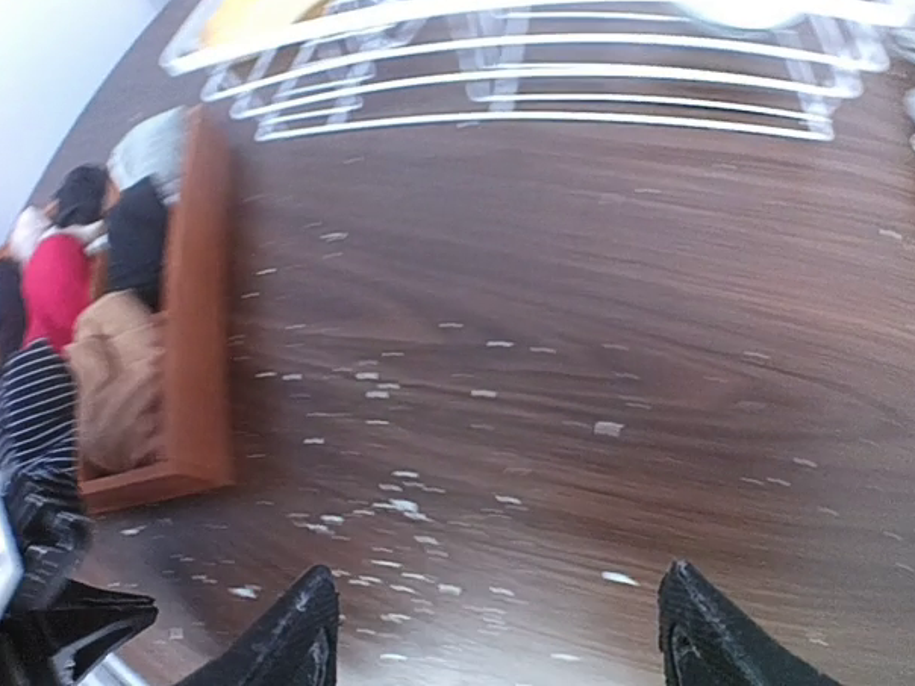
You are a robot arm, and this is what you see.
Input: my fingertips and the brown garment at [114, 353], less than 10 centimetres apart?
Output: no
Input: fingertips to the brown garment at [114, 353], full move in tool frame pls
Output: left: 20.9 centimetres, down: 2.2 centimetres, forward: 14.3 centimetres
